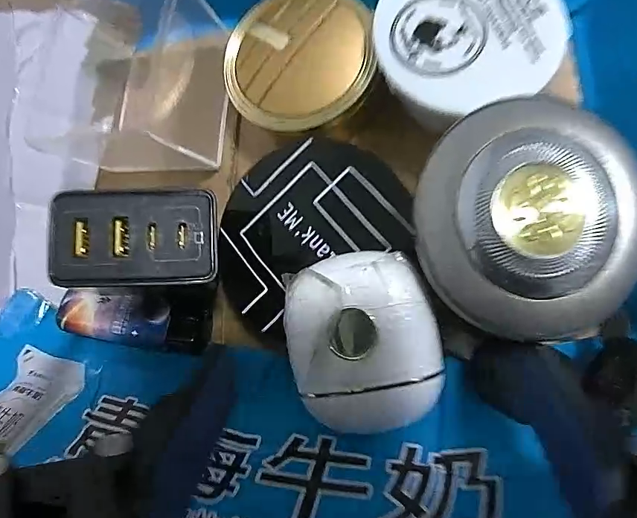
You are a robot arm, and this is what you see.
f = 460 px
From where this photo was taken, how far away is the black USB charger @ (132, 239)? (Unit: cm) That's 13.7 centimetres.
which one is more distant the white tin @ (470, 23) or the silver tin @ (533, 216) The white tin is the farther one.
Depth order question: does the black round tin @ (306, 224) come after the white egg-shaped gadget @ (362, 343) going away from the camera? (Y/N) Y
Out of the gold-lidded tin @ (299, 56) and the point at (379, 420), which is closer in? The point at (379, 420) is closest.
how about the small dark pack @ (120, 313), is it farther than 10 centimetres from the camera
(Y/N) Y
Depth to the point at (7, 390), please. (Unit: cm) Estimated at 16.4 centimetres.
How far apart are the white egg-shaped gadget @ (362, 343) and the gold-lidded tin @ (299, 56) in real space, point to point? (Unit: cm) About 10.6 centimetres apart.
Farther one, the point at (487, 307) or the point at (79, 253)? The point at (79, 253) sits farther back.
